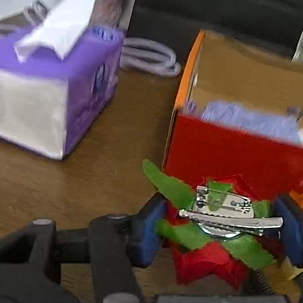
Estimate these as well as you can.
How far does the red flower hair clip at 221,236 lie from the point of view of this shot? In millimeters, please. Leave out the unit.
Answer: 134
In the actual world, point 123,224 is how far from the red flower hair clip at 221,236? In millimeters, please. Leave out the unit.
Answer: 43
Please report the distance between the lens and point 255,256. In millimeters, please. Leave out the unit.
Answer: 130
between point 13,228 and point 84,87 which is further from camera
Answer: point 84,87
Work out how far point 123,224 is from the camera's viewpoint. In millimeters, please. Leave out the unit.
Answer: 114
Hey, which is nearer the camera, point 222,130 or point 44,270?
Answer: point 44,270
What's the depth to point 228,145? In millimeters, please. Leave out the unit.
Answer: 211
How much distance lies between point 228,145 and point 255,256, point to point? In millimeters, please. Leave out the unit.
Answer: 93
